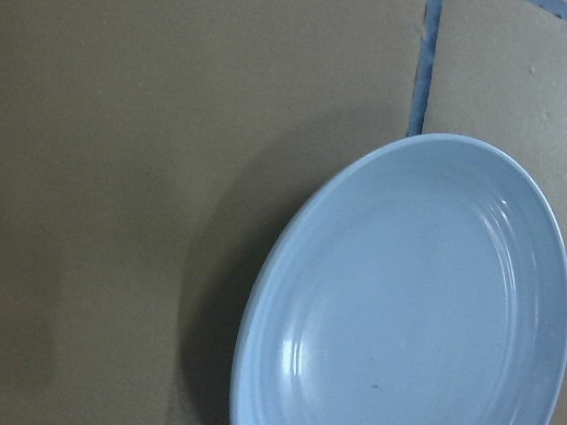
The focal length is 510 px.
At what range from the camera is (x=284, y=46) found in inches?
8.09

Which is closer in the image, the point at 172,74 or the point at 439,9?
the point at 172,74

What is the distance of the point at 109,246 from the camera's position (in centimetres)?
18.0

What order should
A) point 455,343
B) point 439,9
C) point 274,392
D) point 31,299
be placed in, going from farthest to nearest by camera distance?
point 455,343
point 439,9
point 274,392
point 31,299

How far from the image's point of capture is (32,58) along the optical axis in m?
0.162

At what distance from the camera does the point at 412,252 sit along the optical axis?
24.5 cm

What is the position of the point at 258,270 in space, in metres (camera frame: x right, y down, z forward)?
(-0.010, 0.024, 0.209)

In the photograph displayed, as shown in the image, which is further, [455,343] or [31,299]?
[455,343]

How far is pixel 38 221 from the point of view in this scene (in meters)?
0.168

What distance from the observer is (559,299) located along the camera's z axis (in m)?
0.278

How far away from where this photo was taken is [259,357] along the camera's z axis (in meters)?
0.198

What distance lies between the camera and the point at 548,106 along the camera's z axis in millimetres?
293

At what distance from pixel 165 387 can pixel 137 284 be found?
0.042m

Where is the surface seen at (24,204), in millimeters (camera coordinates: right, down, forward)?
(-84, -3, 166)

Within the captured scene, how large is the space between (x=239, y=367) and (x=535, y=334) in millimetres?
190

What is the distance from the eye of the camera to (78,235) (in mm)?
175

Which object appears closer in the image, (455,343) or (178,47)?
(178,47)

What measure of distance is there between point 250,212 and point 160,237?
0.123 ft

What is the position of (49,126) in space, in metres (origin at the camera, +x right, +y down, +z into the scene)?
(-0.076, -0.028, 0.167)

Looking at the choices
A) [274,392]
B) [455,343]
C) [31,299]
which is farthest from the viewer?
[455,343]

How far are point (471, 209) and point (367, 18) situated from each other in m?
0.109

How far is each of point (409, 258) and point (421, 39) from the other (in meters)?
0.105
